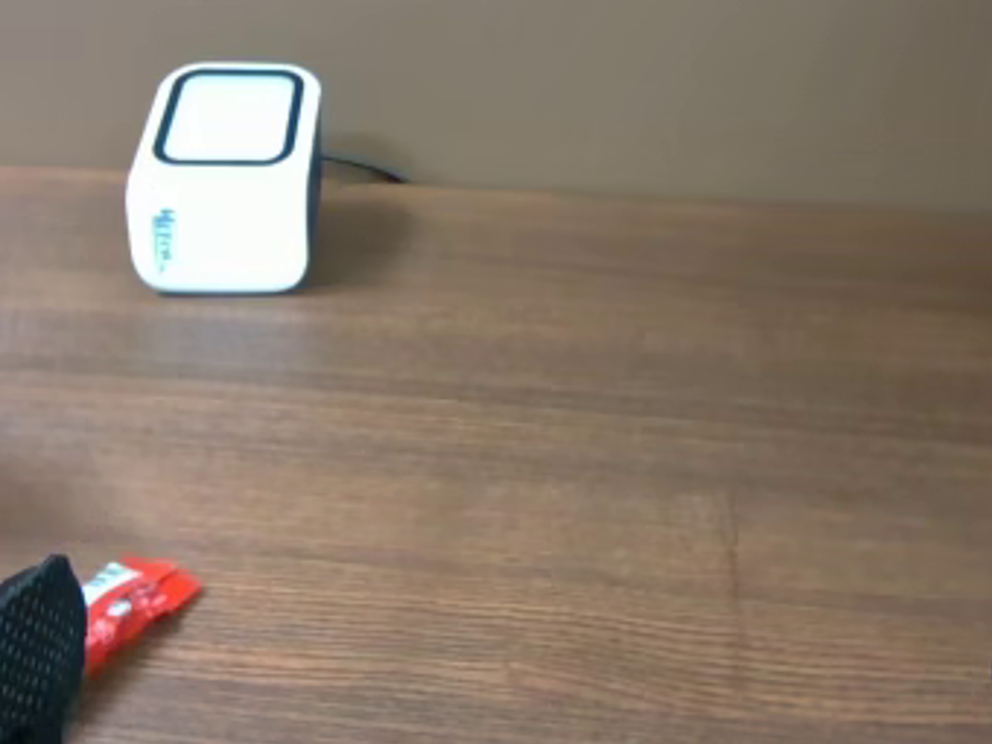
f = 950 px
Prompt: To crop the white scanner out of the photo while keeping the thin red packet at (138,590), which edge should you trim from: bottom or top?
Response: top

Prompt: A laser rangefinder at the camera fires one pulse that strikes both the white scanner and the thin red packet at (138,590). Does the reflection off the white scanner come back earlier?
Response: no

